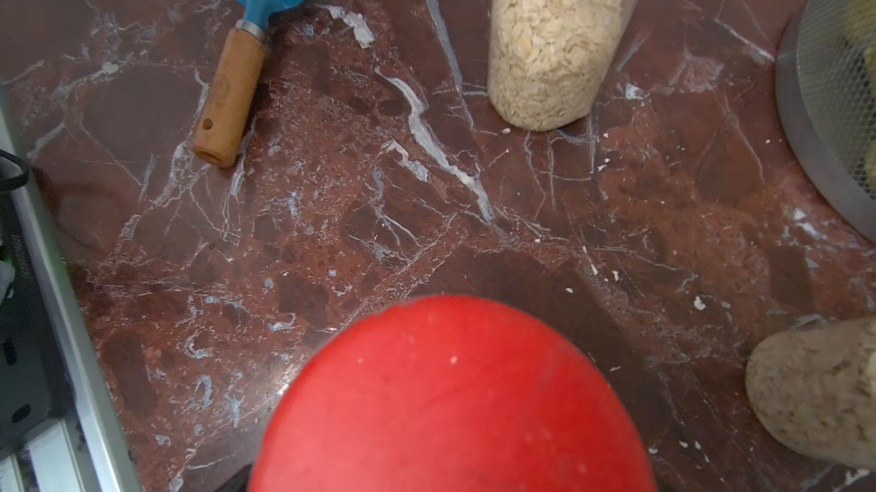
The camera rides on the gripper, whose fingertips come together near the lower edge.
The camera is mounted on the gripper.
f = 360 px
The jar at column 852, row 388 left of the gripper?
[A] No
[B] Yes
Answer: [A] No
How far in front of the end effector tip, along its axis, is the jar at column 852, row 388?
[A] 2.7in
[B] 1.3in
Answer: [B] 1.3in
